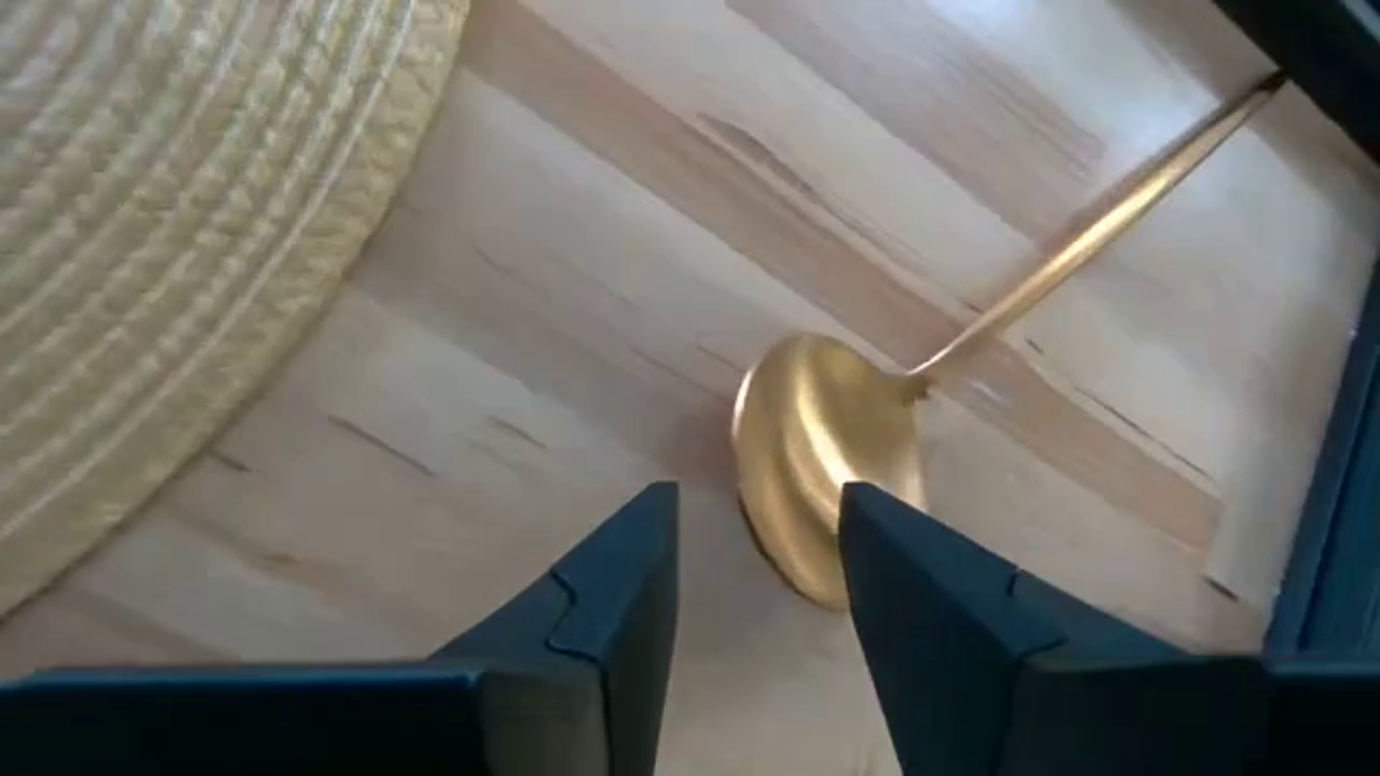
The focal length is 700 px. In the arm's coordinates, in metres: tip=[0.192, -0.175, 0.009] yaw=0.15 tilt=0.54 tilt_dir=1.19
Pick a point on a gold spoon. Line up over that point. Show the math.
Gold spoon: pixel (822, 410)
Where the gripper would land: (707, 499)
Offset right in the image: about 0.022 m
Offset up in the image: about 0.018 m
Image right, in the arm's axes = (cos(yaw), sin(yaw)) = (cos(0.15), sin(0.15)) = (0.989, 0.149)
Image up, in the arm's axes = (-sin(yaw), cos(yaw)) = (-0.149, 0.989)
Move = offset right * image right + offset up * image up = 0.022 * (0.989, 0.149) + 0.018 * (-0.149, 0.989) = (0.019, 0.021) m
Target = tip + move = (0.192, -0.175) + (0.019, 0.021) = (0.211, -0.154) m
Distance to move = sqrt(0.019^2 + 0.021^2) = 0.028 m
Lined up already (within 0.02 m)? 0.028 >= 0.02, so no
